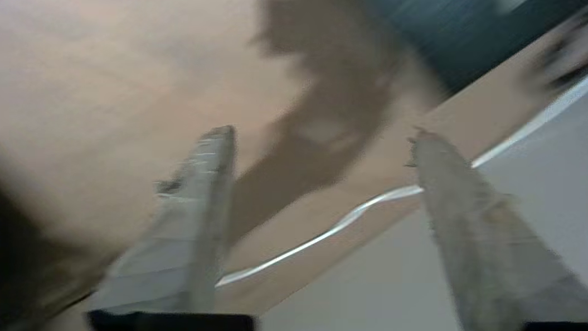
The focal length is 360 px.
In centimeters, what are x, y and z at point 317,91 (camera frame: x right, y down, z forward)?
(2.8, -8.6, 41.8)

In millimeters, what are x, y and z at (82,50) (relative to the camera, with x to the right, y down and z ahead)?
(-219, -119, 369)

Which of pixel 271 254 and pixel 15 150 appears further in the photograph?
pixel 271 254

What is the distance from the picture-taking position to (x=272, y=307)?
0.737 metres

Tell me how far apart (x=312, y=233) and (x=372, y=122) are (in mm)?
224

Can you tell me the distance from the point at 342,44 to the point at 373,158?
17.0 cm

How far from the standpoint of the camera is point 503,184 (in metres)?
0.468

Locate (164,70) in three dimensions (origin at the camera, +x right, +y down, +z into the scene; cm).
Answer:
(-14.1, -10.3, 38.9)

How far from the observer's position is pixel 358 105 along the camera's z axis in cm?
43.4

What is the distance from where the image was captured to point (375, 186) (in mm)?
525

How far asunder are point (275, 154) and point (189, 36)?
180 mm

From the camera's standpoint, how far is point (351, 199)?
0.540 meters

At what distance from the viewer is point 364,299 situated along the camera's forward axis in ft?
1.883

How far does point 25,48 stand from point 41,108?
0.072 meters

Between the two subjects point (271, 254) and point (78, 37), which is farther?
point (271, 254)

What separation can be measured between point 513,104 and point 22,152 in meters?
0.620

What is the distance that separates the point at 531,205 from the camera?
43.1 cm

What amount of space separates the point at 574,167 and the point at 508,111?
3.82 inches

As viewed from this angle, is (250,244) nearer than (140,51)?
No

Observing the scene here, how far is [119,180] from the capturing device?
488 mm

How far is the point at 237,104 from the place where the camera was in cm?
42.2
